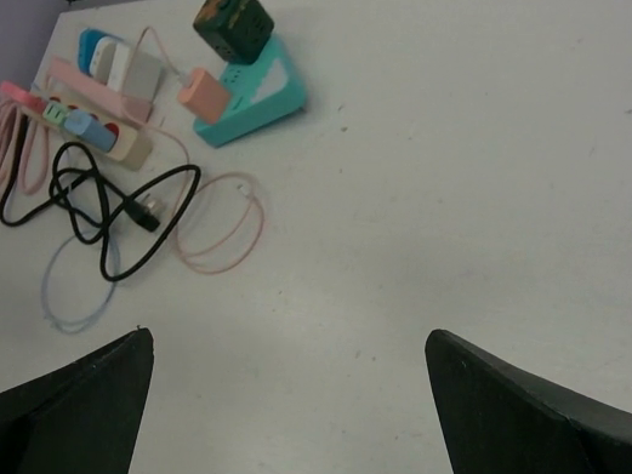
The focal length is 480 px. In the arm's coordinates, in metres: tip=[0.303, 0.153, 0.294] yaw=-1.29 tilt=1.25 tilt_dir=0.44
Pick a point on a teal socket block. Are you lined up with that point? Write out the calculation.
Teal socket block: pixel (266, 89)
Going straight down, the gripper lands at: (438, 409)
Offset right in the picture ~ -0.131 m
Offset up in the picture ~ 0.320 m
Picture right, in the arm's axes = (cos(yaw), sin(yaw)) = (cos(-1.29), sin(-1.29)) = (0.277, -0.961)
Picture up, in the arm's axes = (-sin(yaw), cos(yaw)) = (0.961, 0.277)
Move = offset right * picture right + offset up * picture up = -0.131 * (0.277, -0.961) + 0.320 * (0.961, 0.277) = (0.271, 0.215) m
Target = tip + move = (0.303, 0.153) + (0.271, 0.215) = (0.574, 0.368) m
Distance to move = sqrt(0.271**2 + 0.215**2) = 0.346 m
Lined up (within 0.02 m)? 0.346 >= 0.02, so no
